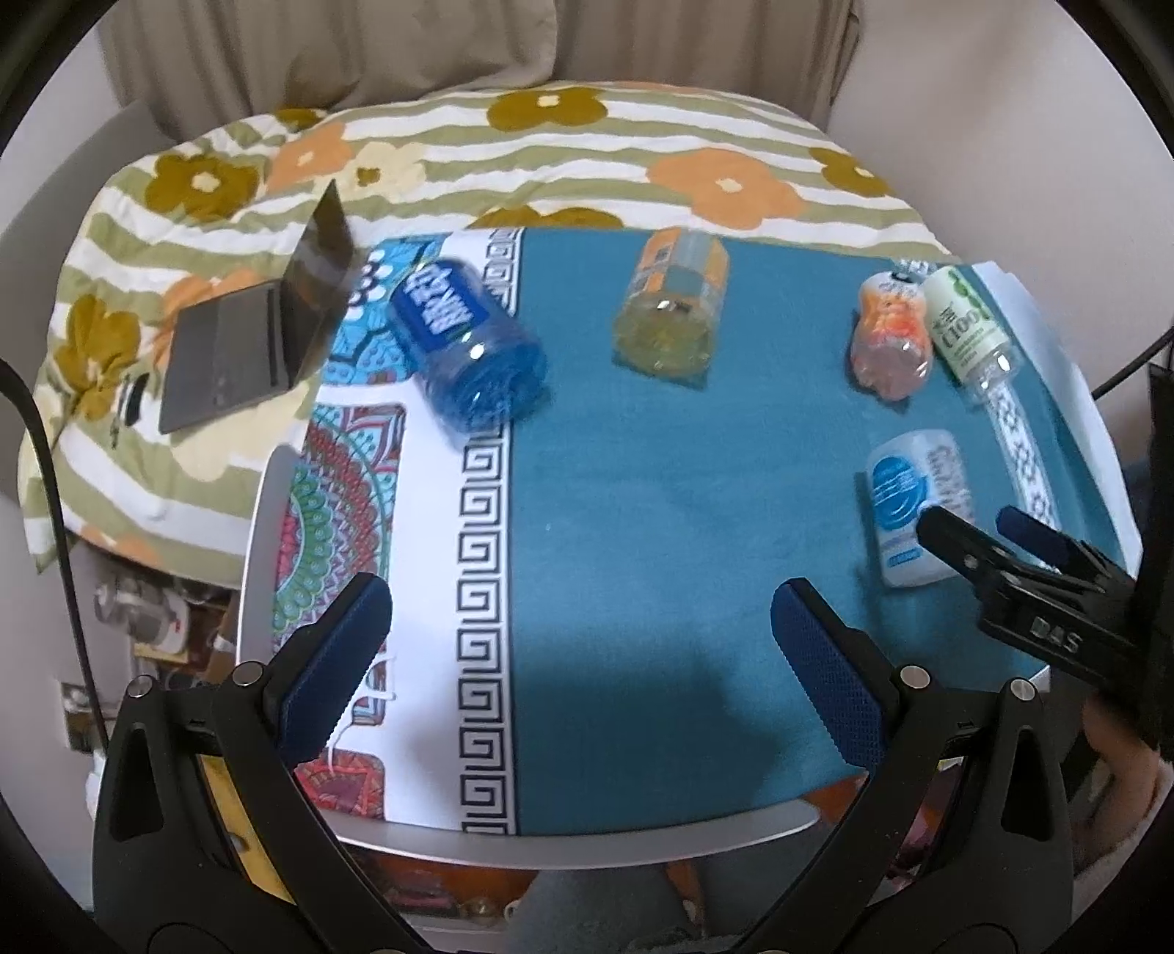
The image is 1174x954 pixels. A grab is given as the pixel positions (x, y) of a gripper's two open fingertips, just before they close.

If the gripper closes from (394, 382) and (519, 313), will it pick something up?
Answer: Yes

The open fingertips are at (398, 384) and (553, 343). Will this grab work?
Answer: Yes

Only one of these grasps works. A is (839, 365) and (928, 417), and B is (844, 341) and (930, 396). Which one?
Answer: B

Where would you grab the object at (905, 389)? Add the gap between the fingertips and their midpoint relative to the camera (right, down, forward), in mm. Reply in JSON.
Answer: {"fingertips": [[836, 330], [936, 394]], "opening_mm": 87, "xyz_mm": [203, -58, 248]}

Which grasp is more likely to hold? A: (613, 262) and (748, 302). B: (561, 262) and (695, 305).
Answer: A

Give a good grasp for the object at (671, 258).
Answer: [[614, 283], [734, 321]]

